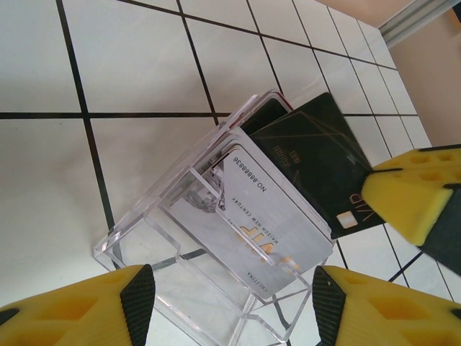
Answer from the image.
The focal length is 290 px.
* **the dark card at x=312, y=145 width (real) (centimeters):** 3.9
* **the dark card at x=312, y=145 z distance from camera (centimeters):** 15.5
